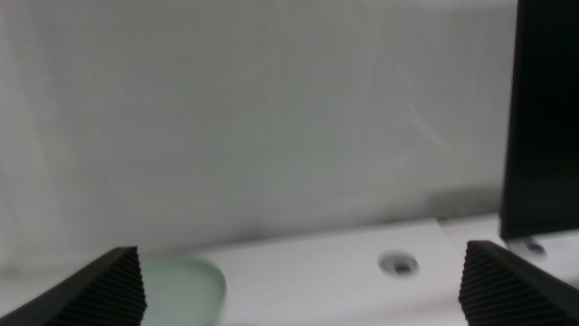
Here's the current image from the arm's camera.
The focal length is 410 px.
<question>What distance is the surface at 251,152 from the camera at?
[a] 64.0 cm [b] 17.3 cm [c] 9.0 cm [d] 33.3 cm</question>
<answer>a</answer>
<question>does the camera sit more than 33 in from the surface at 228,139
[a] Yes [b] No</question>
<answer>b</answer>
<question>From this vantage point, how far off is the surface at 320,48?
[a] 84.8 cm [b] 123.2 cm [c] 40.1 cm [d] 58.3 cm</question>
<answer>d</answer>
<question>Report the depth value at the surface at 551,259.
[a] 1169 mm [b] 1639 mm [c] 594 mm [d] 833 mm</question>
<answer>c</answer>
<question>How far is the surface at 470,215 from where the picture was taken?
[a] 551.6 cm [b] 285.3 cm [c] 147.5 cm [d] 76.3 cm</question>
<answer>d</answer>
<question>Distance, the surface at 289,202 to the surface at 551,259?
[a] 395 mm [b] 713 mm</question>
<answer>a</answer>
